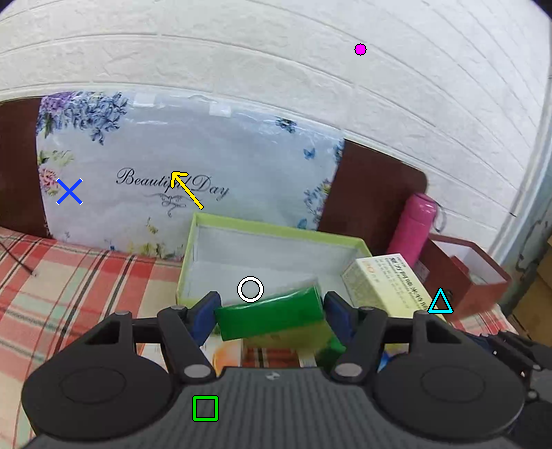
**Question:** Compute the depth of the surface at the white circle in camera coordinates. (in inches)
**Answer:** 15.1

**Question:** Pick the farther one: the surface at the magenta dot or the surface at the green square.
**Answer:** surface at the magenta dot

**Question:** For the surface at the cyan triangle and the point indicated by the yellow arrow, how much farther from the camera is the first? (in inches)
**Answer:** 3.3

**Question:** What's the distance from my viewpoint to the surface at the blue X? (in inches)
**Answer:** 12.4

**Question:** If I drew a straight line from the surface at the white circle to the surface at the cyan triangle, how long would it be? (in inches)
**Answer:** 15.0

